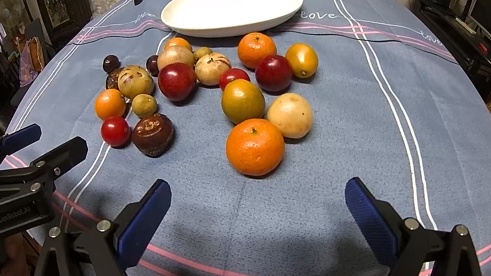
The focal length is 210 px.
Q1. From this photo, how wide is the orange fruit located at (254, 146)?
(a) 4.3 cm
(b) 1.2 cm
(c) 2.3 cm
A1. a

Q2. Compare the depth of the white plate located at (236, 7) and the orange fruit located at (254, 146); which is closer to the camera?
(a) the orange fruit
(b) the white plate
A2. a

